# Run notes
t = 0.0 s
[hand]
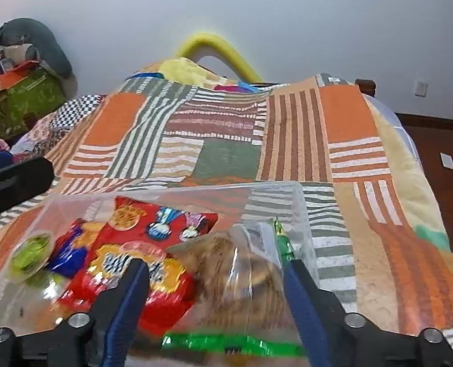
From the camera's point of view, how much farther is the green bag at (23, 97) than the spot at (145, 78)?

19.7 in.

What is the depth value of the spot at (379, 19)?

44.8 in.

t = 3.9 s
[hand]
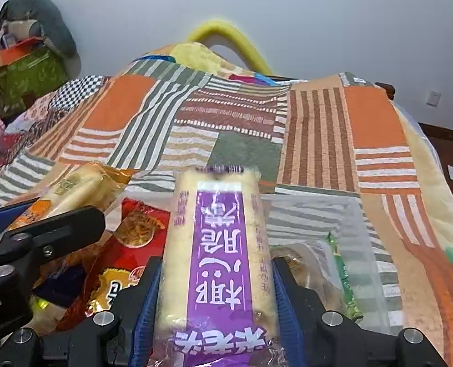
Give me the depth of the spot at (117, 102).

22.8 in.

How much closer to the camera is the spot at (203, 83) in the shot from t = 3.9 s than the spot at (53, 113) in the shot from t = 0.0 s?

15.7 in.

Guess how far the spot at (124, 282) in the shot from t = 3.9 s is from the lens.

5.3 in.

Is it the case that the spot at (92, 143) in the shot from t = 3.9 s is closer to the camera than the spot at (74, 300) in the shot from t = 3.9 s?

No.

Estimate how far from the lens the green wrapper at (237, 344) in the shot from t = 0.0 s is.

5.5 in.

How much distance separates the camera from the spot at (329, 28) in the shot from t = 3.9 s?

47.0 in.

